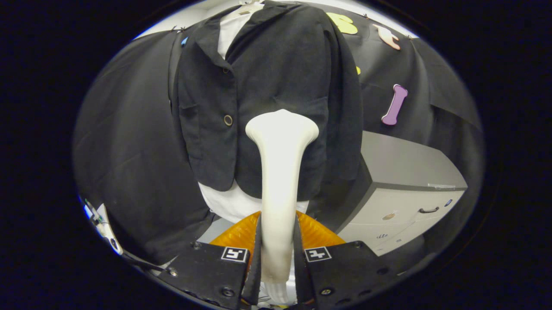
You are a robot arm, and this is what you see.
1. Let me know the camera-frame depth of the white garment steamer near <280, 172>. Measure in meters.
0.131 meters from the camera.
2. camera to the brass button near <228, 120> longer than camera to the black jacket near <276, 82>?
yes
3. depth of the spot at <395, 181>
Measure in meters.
That's 0.184 meters.
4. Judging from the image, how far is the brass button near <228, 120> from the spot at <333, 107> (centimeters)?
Looks like 20.3 centimeters.
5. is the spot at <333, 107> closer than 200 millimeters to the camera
no
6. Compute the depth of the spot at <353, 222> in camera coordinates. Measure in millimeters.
I'd estimate 276 millimeters.
